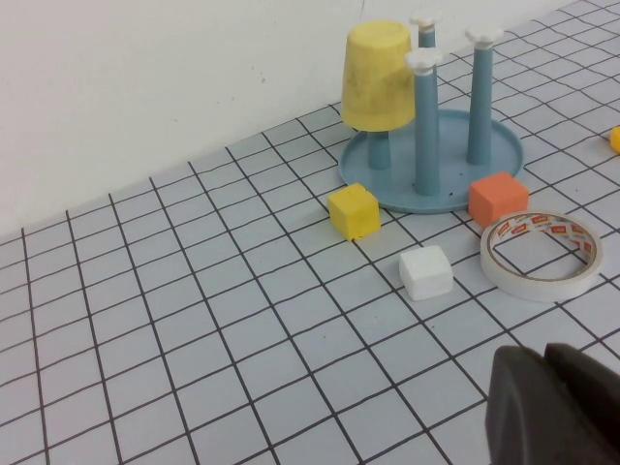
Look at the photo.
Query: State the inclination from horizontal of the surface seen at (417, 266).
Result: Approximately 3 degrees.
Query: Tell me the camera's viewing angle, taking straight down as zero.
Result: Approximately 51 degrees.
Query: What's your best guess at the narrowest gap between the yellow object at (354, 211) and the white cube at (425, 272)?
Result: Approximately 67 mm.
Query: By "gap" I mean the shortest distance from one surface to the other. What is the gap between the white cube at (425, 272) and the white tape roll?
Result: Approximately 29 mm.
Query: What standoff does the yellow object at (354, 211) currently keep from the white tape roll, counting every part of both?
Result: Approximately 93 mm.
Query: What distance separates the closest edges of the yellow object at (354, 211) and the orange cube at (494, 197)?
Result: Approximately 81 mm.
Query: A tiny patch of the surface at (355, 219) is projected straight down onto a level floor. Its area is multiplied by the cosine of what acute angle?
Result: Approximately 87 degrees.
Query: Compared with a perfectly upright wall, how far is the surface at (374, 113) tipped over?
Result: Approximately 4 degrees.
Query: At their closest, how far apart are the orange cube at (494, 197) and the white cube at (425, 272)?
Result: Approximately 67 mm.
